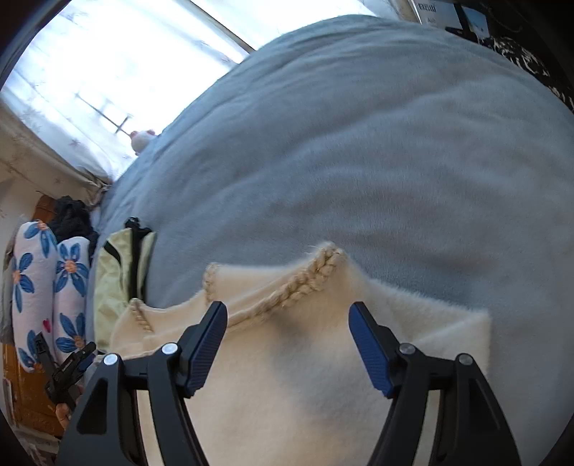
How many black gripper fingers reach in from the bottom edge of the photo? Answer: Two black gripper fingers reach in from the bottom edge.
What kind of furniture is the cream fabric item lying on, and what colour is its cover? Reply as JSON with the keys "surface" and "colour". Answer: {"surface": "bed", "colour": "grey-blue"}
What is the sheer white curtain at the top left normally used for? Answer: Covering a window
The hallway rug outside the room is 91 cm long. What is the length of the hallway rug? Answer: The hallway rug is 91 cm long.
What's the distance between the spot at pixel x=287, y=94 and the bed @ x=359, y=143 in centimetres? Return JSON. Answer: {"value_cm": 21.0}
